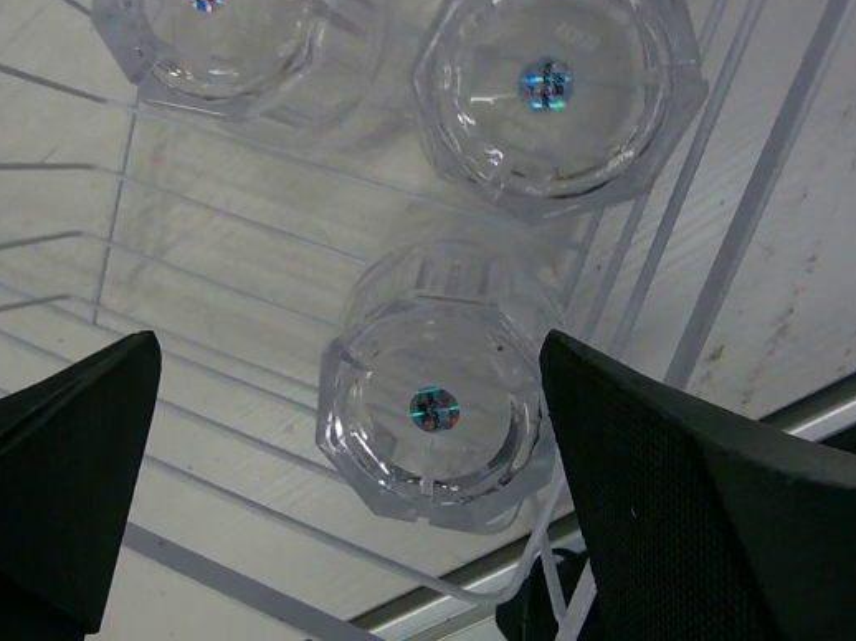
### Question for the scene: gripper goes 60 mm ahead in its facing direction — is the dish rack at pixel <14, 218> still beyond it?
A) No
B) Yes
B) Yes

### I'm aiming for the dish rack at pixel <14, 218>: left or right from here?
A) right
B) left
B) left

